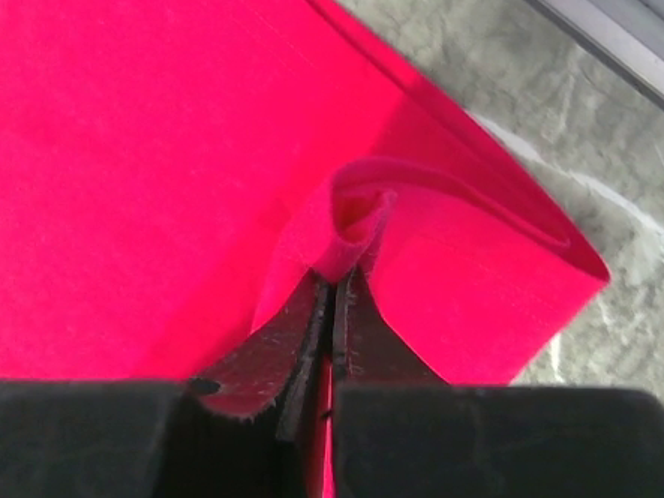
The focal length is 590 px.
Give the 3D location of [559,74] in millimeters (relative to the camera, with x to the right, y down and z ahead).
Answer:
(77, -59, 192)

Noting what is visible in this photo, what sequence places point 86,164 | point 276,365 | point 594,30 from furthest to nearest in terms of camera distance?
point 86,164 > point 594,30 > point 276,365

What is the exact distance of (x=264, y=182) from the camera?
0.213 meters

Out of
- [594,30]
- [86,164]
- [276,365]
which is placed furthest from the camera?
[86,164]

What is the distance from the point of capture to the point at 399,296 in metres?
0.216

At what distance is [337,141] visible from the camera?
206 mm

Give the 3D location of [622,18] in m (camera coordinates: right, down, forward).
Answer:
(0.098, -0.078, 0.189)

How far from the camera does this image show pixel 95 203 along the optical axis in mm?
223

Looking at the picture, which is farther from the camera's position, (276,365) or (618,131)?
(618,131)

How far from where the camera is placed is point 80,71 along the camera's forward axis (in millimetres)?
210

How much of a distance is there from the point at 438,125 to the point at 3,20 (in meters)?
0.159

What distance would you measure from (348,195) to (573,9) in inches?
3.90

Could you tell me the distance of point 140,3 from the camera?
20.1cm

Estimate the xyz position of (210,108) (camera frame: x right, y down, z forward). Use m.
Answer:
(-0.043, -0.050, 0.208)

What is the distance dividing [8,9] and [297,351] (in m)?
0.187

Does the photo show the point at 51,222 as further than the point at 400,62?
Yes

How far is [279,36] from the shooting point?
7.83 inches

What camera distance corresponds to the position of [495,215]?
0.205 metres

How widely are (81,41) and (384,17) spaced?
0.352ft

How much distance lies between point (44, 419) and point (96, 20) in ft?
0.668

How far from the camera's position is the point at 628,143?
196 mm

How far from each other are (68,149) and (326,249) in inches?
4.98
